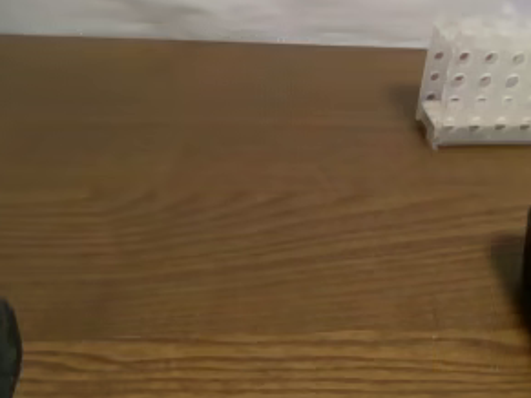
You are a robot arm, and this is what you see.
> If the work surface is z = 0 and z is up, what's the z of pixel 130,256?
Its height is 0.000m.
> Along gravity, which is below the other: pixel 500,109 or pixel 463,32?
It's pixel 500,109.
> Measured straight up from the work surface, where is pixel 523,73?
Its height is 0.066m.
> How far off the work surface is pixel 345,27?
Its height is 0.019m.
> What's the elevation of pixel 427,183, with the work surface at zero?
It's 0.000m up.
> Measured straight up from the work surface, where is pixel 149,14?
It's 0.026m up.
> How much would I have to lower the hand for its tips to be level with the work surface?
The tips are 0.175m up.
